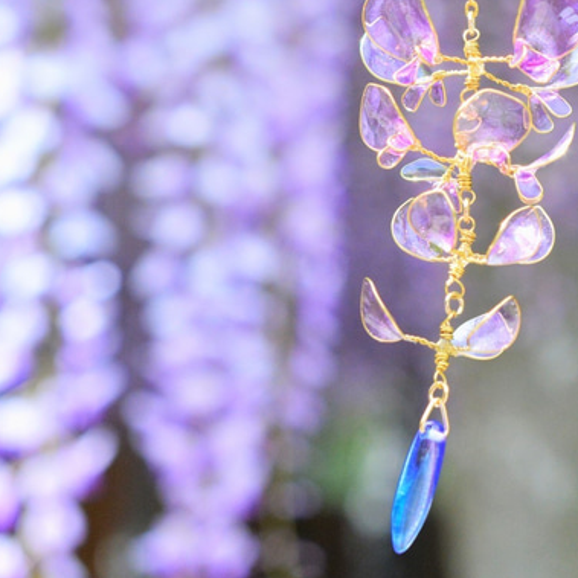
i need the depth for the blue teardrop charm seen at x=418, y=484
approx. 23.2 cm
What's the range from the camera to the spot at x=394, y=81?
approx. 24.6 cm
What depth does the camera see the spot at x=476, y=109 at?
approx. 23.6 cm
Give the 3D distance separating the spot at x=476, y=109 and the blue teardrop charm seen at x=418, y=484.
approx. 4.3 cm
